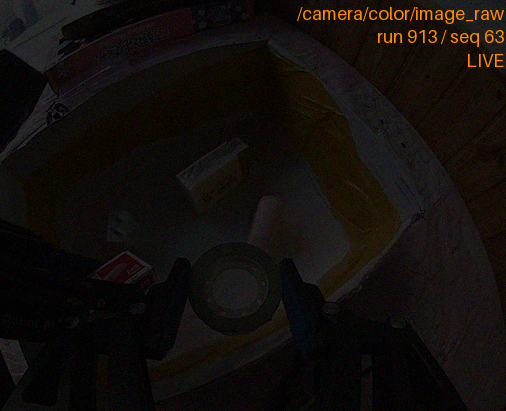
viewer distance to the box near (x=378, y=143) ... 16.2 centimeters
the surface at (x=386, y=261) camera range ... 25.0 centimeters
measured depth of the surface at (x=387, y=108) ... 35.6 centimeters
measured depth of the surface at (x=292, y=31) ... 42.2 centimeters
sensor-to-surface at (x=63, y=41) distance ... 28.8 centimeters
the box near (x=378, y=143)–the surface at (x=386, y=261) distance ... 16.1 centimeters
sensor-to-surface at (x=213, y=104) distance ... 25.3 centimeters
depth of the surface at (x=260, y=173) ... 27.4 centimeters
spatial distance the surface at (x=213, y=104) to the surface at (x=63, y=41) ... 44.5 centimeters
